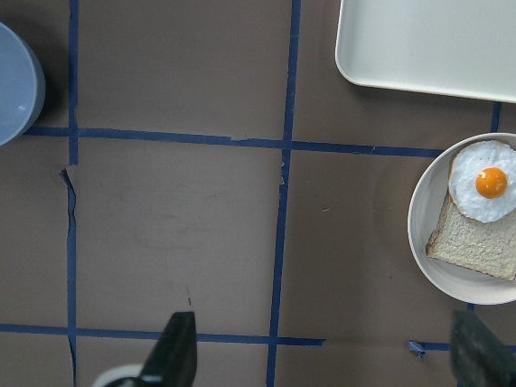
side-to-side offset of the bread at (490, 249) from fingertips Just about 8.7 in to the right.
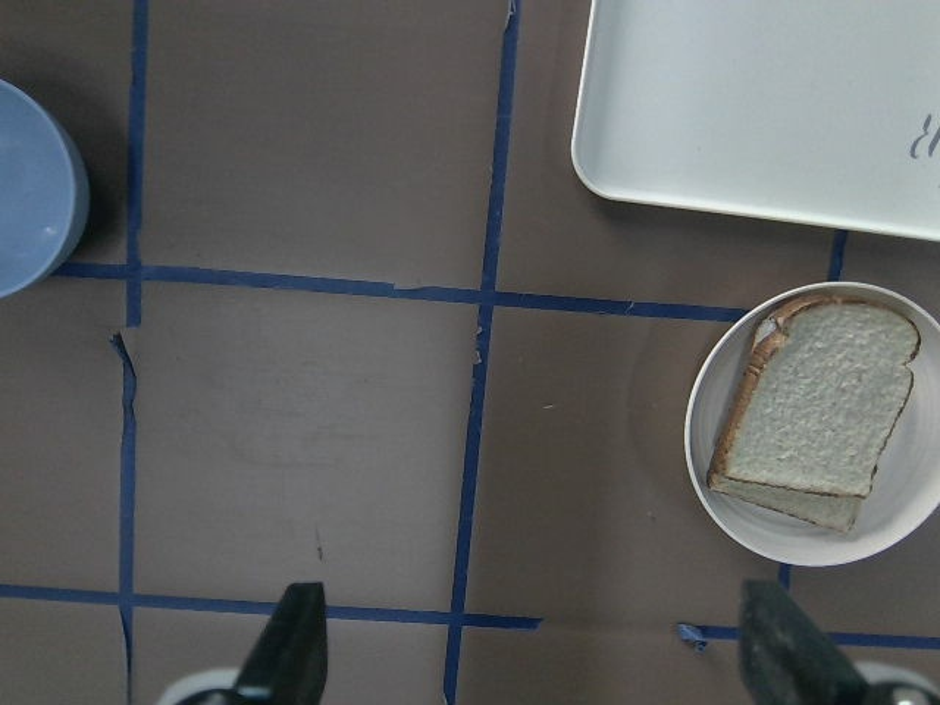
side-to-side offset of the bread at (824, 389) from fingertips Just about 8.4 in to the right.
